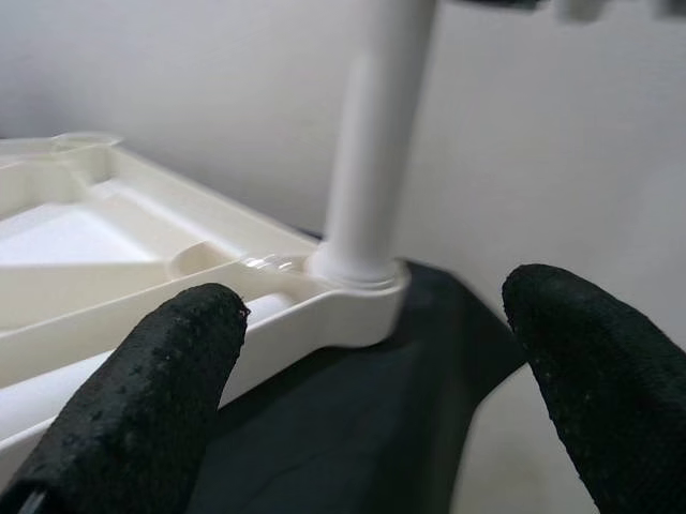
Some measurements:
> Any idea how far pixel (x=191, y=299) is from the socket seen at (x=360, y=289)? Report lengths in m.
0.141 metres
> Which is nearest the camera out of the socket seen at (x=360, y=289) and pixel (x=591, y=433)?
pixel (x=591, y=433)
> is the camera less than 0.62 metres away from pixel (x=75, y=227)
yes
> Need depth of pixel (x=573, y=319) from the camera. Report lengths in m.
0.076 metres
> what is distance of pixel (x=178, y=393) to the camera
Report lengths in m.
0.067 metres
> Please report the distance between the lens and pixel (x=369, y=91). Report lengths in m.
0.195 metres
> How far from the camera would you say pixel (x=191, y=299) is? Report lengths in m.
0.084 metres
> If I'm looking through this camera, how far away is pixel (x=198, y=250)? Report lengths in m.
0.230 metres
